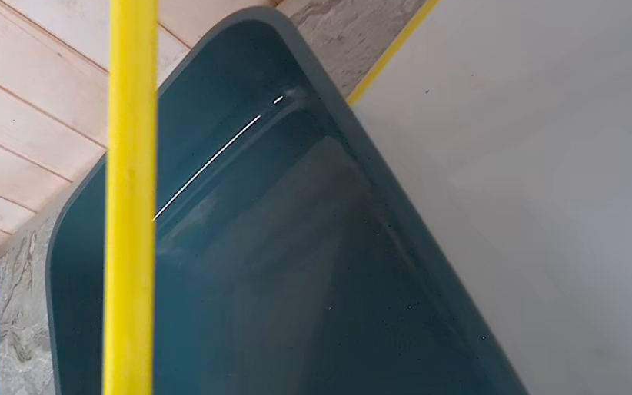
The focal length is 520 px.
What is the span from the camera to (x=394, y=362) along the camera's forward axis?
0.950 feet

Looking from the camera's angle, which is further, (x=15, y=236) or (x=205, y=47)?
(x=15, y=236)

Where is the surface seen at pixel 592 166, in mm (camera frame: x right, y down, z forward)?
(109, -10, 282)

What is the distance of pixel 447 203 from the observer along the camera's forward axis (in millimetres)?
308

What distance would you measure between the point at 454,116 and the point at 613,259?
0.319 feet

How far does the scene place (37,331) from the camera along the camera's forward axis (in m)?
0.481

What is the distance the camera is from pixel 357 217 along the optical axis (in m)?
0.326

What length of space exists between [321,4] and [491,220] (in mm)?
190

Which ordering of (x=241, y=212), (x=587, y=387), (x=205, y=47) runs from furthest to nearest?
(x=241, y=212), (x=205, y=47), (x=587, y=387)

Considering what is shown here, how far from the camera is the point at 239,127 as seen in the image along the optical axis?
379 millimetres

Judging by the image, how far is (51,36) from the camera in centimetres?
40.1

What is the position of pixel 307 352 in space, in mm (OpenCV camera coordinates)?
(-6, 85, 315)

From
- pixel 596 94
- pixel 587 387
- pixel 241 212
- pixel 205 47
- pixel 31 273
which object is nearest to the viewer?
pixel 587 387

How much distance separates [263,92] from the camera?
365mm

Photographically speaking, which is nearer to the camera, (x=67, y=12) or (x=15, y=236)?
(x=67, y=12)

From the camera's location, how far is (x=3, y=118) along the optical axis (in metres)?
0.444

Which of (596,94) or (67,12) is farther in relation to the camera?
(67,12)

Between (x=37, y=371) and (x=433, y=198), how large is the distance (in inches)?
15.69

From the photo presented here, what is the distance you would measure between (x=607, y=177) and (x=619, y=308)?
2.06 inches

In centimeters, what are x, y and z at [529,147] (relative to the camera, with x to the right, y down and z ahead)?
(9.1, -1.9, 29.7)

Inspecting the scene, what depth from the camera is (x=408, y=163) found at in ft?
1.072

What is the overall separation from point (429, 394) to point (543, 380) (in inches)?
1.78

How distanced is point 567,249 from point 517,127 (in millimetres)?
61
